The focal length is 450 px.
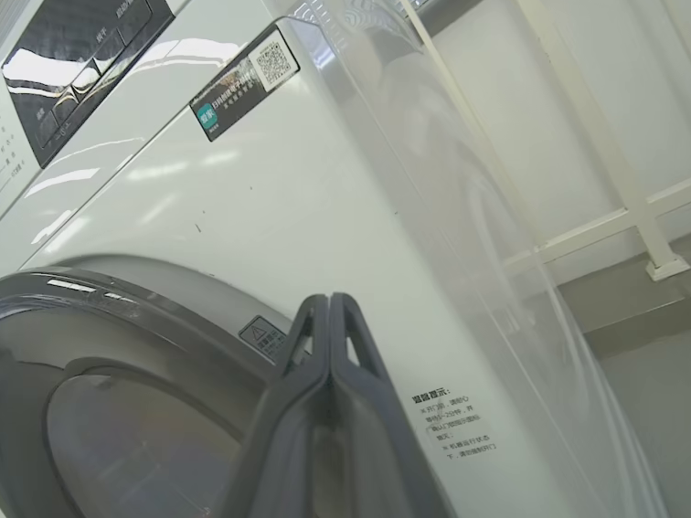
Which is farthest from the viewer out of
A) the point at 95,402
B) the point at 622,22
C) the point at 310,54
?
the point at 622,22

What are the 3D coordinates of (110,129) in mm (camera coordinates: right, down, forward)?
(-142, -78, 256)

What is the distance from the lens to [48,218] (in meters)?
0.297

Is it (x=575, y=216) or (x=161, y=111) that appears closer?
(x=161, y=111)

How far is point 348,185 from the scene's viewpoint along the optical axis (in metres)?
0.207

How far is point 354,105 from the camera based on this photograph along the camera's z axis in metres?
0.219

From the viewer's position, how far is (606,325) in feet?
2.817

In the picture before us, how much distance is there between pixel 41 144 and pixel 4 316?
0.117 meters

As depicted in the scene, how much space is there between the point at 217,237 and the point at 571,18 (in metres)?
0.863

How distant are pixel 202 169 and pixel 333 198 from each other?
0.257ft

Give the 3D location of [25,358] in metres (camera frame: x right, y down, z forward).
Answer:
(-0.227, 0.071, 0.304)

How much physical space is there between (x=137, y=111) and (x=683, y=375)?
865 millimetres

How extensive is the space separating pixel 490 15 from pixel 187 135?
2.662ft

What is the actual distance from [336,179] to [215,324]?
0.100 metres

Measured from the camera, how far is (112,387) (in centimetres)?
32.6

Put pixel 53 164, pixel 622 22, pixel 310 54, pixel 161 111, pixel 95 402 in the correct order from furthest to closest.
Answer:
pixel 622 22 > pixel 95 402 > pixel 53 164 > pixel 161 111 > pixel 310 54

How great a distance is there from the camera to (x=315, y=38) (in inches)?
8.52

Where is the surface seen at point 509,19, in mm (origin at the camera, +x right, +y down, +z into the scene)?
(308, -451, 837)

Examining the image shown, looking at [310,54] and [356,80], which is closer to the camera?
[310,54]

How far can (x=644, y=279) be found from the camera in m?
0.906

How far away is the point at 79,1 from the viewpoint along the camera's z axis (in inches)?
9.68

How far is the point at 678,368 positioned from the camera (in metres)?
0.761

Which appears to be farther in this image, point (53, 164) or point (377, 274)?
point (53, 164)
